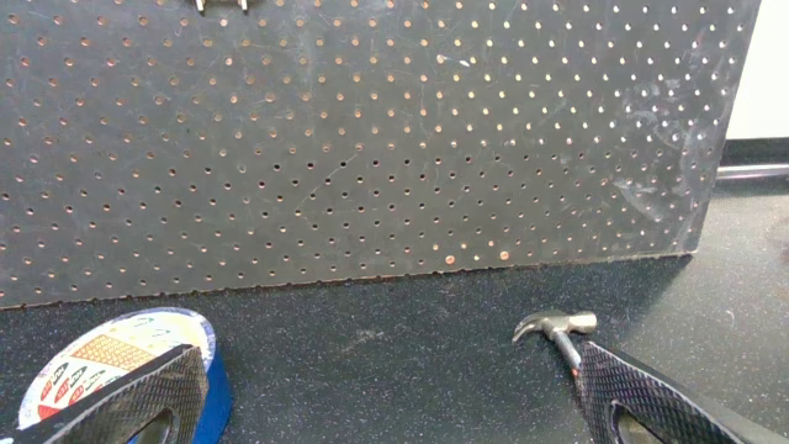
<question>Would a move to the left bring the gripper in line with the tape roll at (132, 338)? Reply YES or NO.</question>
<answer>YES</answer>
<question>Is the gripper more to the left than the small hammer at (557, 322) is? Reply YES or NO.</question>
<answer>YES</answer>
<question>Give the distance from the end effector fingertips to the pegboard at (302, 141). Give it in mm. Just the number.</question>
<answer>238</answer>
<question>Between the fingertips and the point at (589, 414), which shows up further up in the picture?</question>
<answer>the fingertips</answer>
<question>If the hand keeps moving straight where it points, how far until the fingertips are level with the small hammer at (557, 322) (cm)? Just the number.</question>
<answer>15.8</answer>
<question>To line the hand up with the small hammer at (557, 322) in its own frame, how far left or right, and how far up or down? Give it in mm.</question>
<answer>right: 120; down: 131</answer>
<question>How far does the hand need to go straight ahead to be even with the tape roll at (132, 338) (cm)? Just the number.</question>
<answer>10.5</answer>
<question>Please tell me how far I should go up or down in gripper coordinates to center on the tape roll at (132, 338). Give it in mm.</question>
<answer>down: 101</answer>
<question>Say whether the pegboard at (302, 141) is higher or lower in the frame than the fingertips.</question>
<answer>higher</answer>
